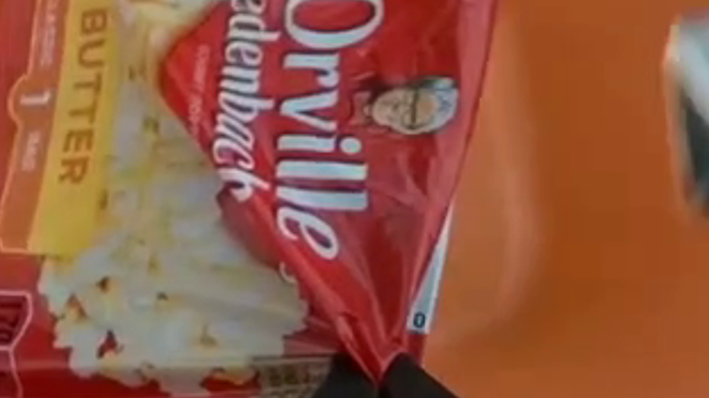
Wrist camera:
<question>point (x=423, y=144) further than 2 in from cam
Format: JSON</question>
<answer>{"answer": true}</answer>
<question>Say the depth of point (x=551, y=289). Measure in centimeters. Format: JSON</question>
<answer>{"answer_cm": 29.6}</answer>
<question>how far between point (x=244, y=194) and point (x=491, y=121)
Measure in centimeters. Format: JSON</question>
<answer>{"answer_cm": 20.3}</answer>
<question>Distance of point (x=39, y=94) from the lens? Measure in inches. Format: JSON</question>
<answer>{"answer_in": 5.1}</answer>
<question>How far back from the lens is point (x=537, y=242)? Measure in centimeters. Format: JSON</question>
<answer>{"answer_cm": 30.4}</answer>
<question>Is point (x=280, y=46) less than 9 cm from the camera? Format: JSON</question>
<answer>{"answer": false}</answer>
